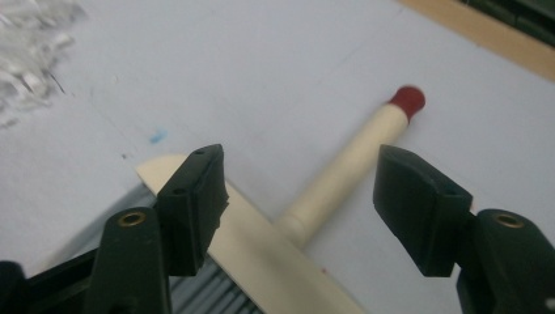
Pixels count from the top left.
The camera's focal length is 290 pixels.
the spot at (344, 271) camera range ... 6 in
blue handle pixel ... not visible
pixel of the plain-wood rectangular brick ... no plain-wood rectangular brick in view
